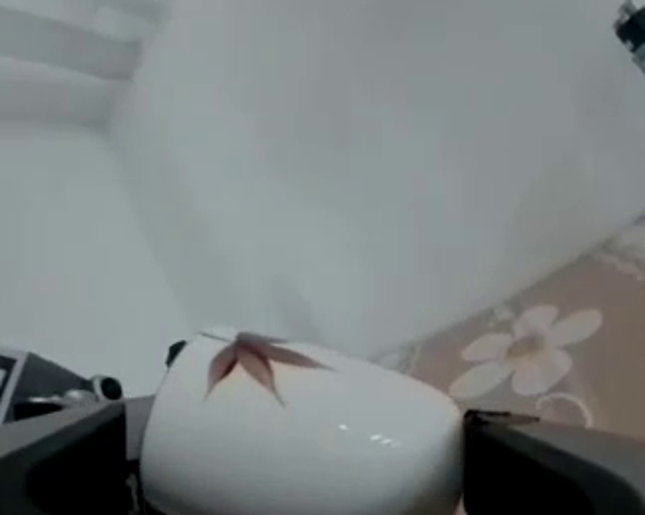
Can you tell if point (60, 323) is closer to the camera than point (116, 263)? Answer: Yes.
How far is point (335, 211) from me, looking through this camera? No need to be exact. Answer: The camera is 546 mm from point (335, 211).
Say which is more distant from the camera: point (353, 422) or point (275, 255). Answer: My answer is point (275, 255).
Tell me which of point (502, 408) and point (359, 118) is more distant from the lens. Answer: Point (359, 118) is the farther one.
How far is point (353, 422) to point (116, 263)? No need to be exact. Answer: About 787 mm apart.
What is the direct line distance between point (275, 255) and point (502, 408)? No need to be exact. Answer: roughly 480 mm
